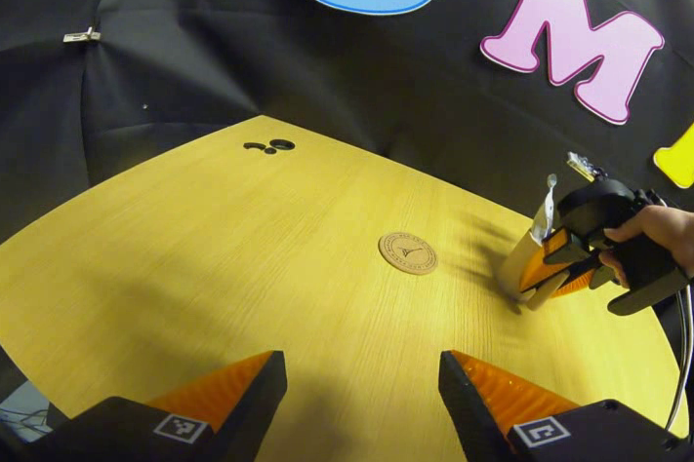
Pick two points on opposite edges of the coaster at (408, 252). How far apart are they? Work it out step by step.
Physical size: about 8.9 cm
Edges: (379, 239), (435, 266)
Apparent size = sqrt((435 - 379)^2 + (266 - 239)^2) = 62 px
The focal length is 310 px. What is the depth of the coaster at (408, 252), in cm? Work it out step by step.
Depth = focal length * physical size / apparent size = 310 * 8.9 / 62 = 44.5 cm
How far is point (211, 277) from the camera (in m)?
0.281
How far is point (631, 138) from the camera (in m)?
0.484
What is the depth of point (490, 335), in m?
0.334
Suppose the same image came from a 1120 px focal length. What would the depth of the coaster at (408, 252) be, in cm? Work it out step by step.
Depth = focal length * physical size / apparent size = 1120 * 8.9 / 62 = 160.8 cm
